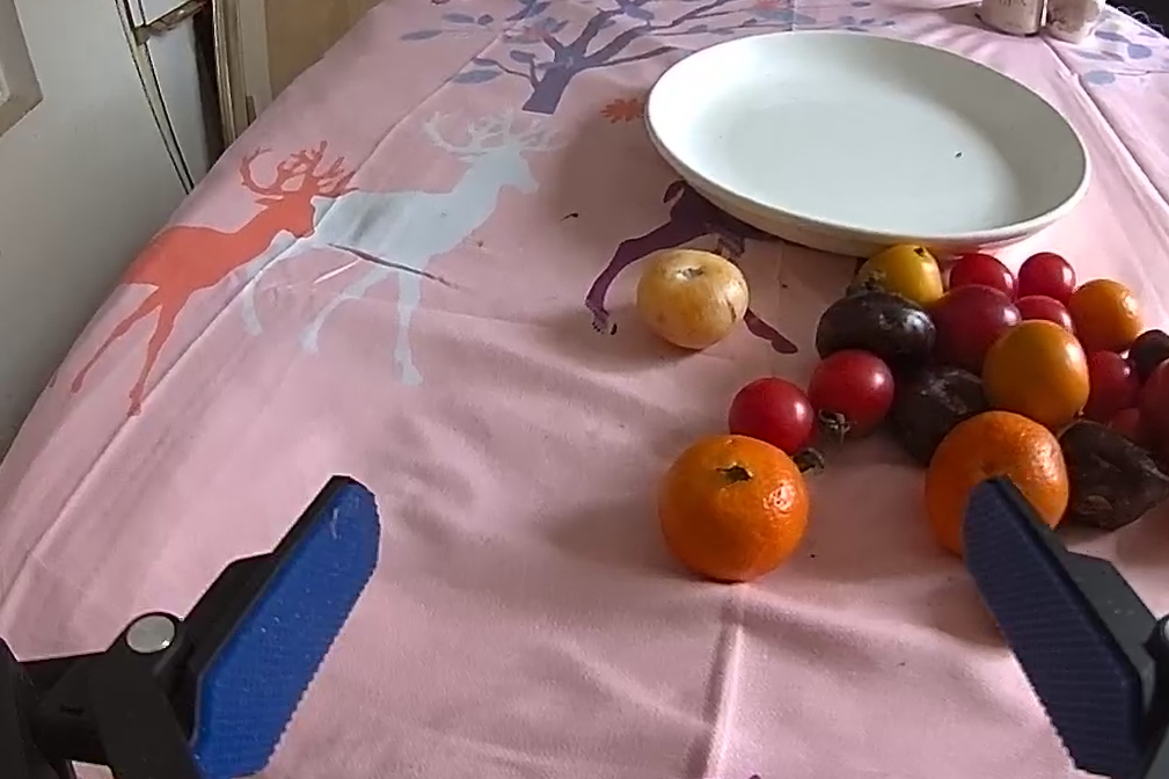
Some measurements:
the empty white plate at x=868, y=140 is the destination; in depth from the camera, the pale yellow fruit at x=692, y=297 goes farther
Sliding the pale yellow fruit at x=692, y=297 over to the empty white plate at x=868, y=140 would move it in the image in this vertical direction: up.
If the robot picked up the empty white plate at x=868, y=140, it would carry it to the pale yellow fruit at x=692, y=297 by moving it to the left in the frame.
